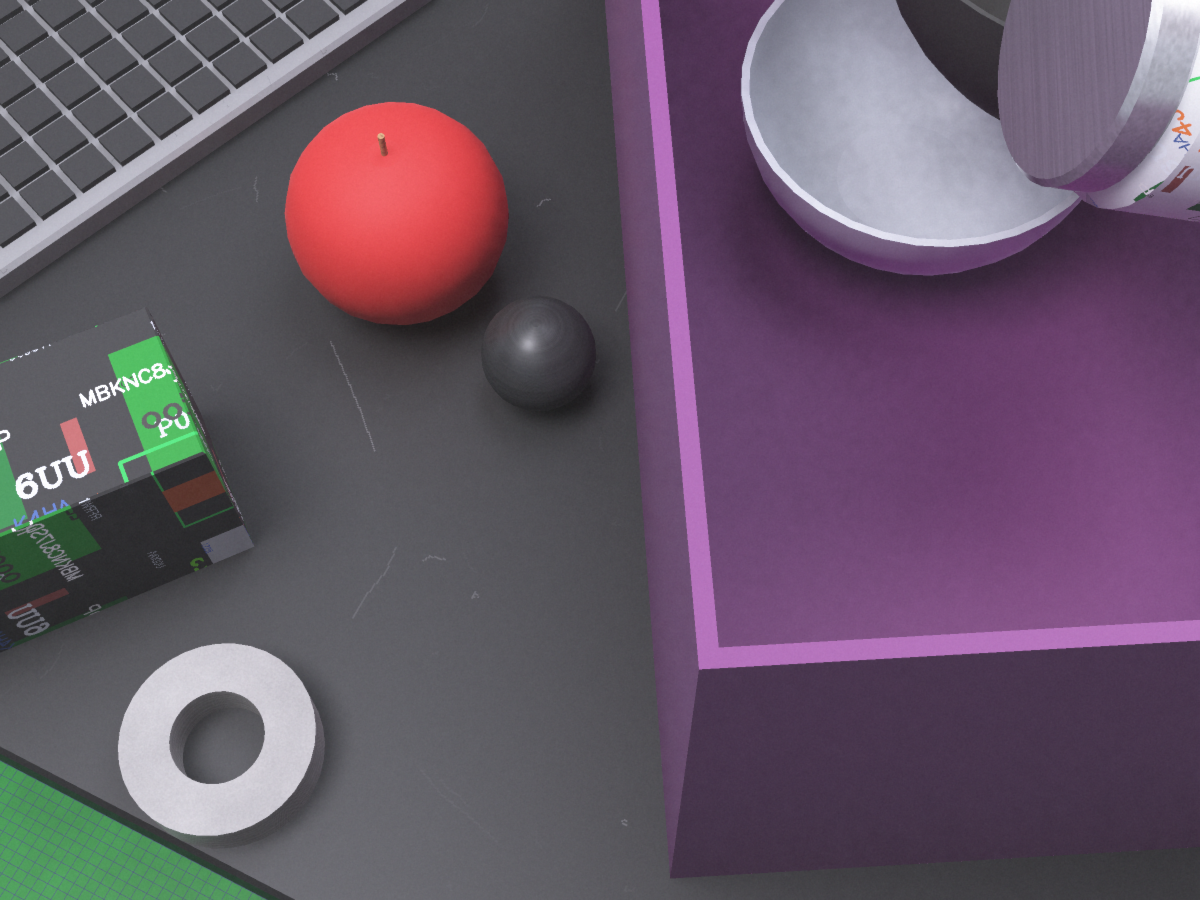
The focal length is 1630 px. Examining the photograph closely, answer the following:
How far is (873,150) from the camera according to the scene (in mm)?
664

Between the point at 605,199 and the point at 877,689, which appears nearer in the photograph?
the point at 877,689

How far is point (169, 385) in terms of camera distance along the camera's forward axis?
53.7cm

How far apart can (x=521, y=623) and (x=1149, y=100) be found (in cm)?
28.5

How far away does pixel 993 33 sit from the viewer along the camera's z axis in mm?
503

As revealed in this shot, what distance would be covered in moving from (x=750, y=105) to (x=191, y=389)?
23.8cm

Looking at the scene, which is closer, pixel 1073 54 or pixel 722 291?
pixel 1073 54

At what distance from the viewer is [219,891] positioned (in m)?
1.250

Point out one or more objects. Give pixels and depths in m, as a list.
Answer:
- bowl [883, 144]: 0.665 m

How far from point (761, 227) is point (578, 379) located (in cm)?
11.1

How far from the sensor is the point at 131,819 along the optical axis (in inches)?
21.89

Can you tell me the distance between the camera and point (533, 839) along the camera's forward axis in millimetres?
550

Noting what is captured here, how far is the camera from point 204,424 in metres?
0.612

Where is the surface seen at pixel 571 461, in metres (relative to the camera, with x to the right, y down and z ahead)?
(-0.011, 0.004, 0.612)

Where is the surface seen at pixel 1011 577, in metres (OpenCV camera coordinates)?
(0.148, 0.046, 0.586)

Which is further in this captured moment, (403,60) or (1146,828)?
(403,60)

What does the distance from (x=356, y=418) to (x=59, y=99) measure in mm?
190

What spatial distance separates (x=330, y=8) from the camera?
2.251 ft
